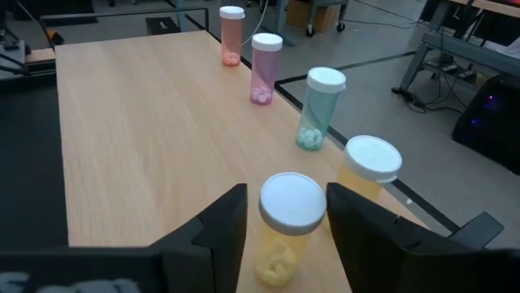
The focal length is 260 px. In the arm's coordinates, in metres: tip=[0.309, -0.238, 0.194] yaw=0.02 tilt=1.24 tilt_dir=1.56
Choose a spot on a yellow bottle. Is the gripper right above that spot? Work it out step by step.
Yellow bottle: pixel (283, 232)
Where the gripper would land: (286, 192)
Gap right in the picture: about -0.001 m
Gap up in the picture: about -0.015 m
Picture right, in the arm's axes = (cos(yaw), sin(yaw)) = (cos(0.02), sin(0.02)) = (1.000, 0.020)
Picture up, in the arm's axes = (-sin(yaw), cos(yaw)) = (-0.020, 1.000)
Move = gap right * picture right + gap up * picture up = -0.001 * (1.000, 0.020) + (-0.015) * (-0.020, 1.000) = (-0.001, -0.015) m
Target = tip + move = (0.309, -0.238) + (-0.001, -0.015) = (0.308, -0.253) m
Distance to move = sqrt((-0.001)^2 + (-0.015)^2) = 0.015 m
Lined up (within 0.02 m)? 0.015 < 0.02, so yes
